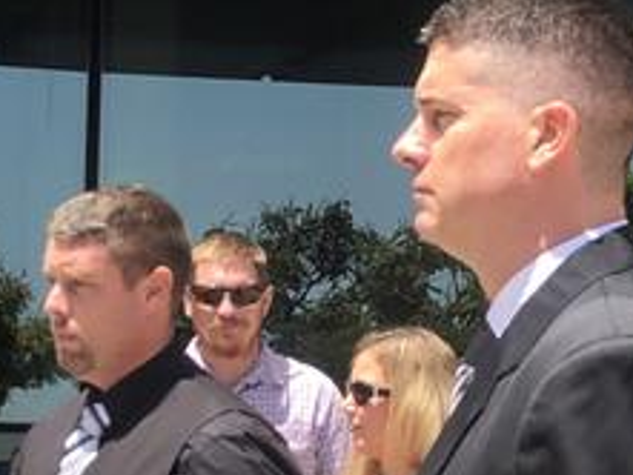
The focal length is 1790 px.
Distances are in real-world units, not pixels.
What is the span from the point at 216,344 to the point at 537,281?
9.07 feet

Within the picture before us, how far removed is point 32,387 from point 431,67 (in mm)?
6132

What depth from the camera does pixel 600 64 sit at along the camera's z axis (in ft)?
5.11

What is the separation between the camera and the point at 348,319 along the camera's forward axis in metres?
7.64

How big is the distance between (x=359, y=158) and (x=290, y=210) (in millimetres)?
365

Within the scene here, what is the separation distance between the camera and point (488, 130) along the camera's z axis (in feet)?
5.14

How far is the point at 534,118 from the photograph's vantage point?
5.10 ft

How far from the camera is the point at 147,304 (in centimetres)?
253

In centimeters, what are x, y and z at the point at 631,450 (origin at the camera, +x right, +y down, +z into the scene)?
(23, 16, 135)

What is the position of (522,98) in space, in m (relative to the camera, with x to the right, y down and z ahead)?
(0.18, -0.12, 1.56)

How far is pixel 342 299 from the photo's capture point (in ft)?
25.0

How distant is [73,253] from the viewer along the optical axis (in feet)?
8.25

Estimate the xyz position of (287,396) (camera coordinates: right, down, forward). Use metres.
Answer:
(-0.07, 0.40, 4.54)

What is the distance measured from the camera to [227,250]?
4309mm

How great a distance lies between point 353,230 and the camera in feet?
25.1

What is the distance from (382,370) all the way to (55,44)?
15.3 feet

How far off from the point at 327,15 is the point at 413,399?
4587 mm

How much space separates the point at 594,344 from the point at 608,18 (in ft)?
1.08
